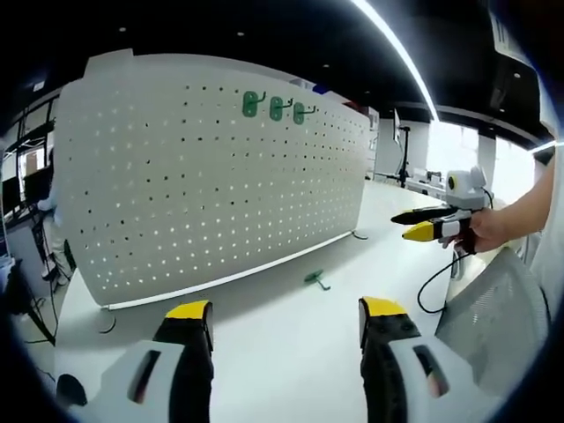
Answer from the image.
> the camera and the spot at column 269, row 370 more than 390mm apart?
nope
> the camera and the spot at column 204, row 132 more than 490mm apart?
nope
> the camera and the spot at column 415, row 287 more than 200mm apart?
yep
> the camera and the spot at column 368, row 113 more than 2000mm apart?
yep
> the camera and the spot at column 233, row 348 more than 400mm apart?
nope
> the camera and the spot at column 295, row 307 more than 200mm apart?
yep
